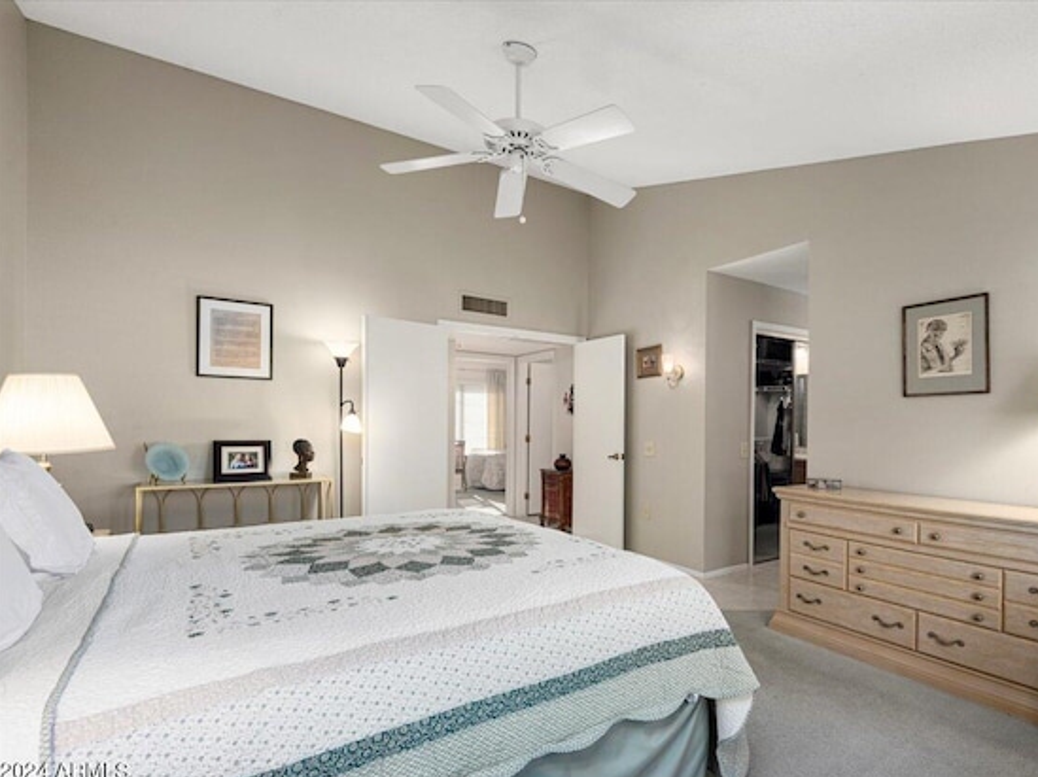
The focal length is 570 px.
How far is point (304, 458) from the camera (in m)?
3.930
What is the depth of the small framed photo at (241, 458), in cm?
375.0
